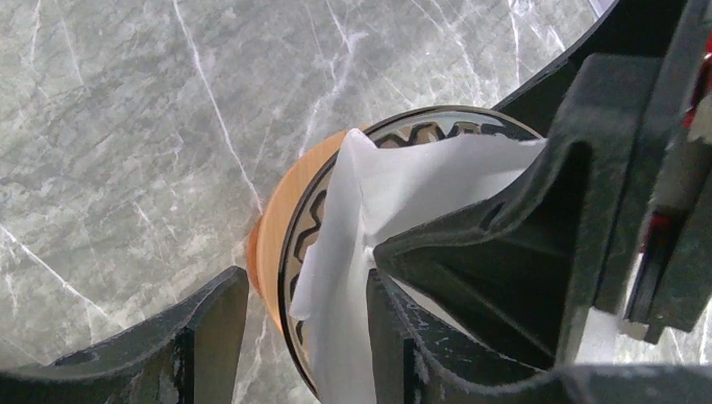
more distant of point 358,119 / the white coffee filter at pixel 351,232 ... Point 358,119
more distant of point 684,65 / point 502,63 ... Point 502,63
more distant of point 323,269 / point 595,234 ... Point 323,269
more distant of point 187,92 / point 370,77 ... Point 370,77
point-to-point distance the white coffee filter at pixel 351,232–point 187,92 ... 213 millimeters
